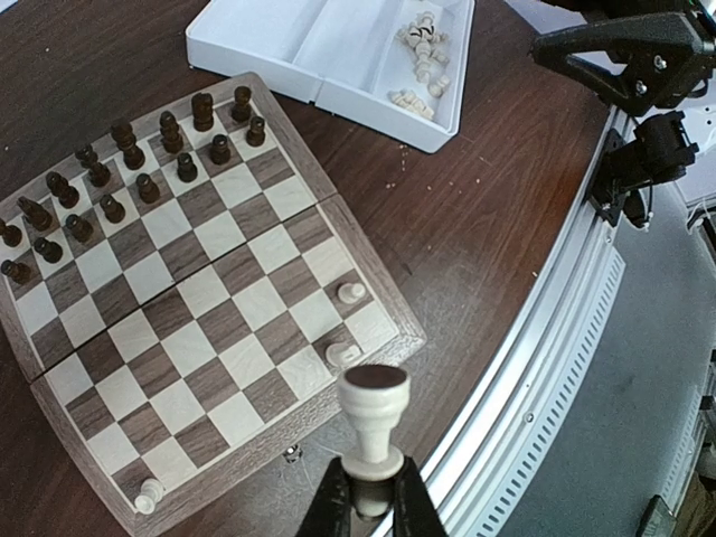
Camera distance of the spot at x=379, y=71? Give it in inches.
13.8 in
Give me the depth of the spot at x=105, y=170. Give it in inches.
9.0 in
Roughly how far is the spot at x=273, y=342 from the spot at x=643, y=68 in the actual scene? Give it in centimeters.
28.5 cm
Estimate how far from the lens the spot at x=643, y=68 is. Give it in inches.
5.2 in
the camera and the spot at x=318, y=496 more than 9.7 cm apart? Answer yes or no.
no
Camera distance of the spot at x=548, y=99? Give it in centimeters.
47.1 cm
